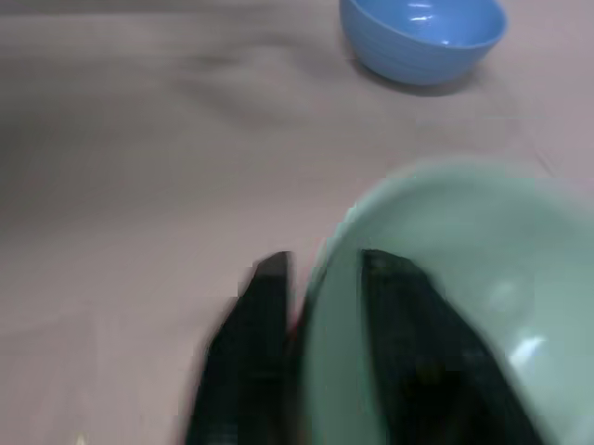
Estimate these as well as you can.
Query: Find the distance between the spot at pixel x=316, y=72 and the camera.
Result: 0.286m
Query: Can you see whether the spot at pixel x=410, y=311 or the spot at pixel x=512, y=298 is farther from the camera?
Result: the spot at pixel x=512, y=298
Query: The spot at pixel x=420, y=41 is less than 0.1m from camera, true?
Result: no
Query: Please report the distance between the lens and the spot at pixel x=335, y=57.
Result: 0.299m
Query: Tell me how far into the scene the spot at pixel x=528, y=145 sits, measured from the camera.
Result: 0.285m
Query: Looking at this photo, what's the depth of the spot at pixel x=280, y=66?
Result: 0.282m
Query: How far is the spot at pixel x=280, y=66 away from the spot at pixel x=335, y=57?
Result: 0.050m
